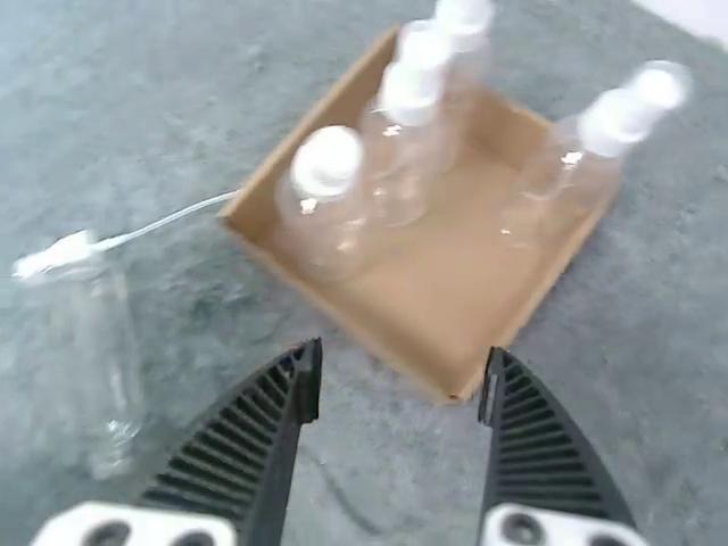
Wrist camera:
<question>camera to the spot at 325,264 distance pls</question>
<answer>About 310 mm.</answer>
<question>What's the distance to the spot at 19,435 from the camera position?</question>
<answer>About 275 mm.</answer>
<question>How far is it from the spot at 333,253 over to the spot at 229,240?</question>
<answer>About 64 mm.</answer>
<question>How far away from the viewer does the spot at 333,253 sit?</question>
<answer>About 311 mm.</answer>
<question>Depth reading at the spot at 165,199?</question>
<answer>About 319 mm.</answer>
<question>Camera-to-spot at 229,240 range?</question>
<answer>About 313 mm.</answer>
